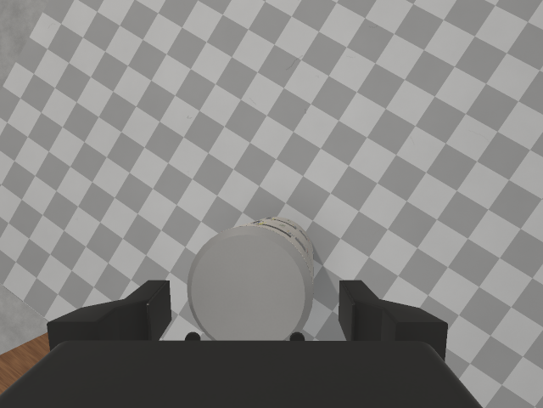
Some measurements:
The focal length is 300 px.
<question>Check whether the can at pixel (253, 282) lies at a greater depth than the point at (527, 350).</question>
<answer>no</answer>
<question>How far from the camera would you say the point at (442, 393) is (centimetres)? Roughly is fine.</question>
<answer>Somewhere near 7 centimetres.</answer>
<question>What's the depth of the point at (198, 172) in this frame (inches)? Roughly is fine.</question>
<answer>Roughly 11 inches.</answer>
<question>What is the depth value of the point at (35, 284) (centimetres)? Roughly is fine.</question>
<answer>Roughly 30 centimetres.</answer>
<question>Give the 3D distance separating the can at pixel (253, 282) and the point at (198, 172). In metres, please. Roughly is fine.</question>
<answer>Close to 0.16 metres.</answer>
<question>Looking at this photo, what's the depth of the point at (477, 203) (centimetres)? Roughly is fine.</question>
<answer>Maybe 25 centimetres.</answer>
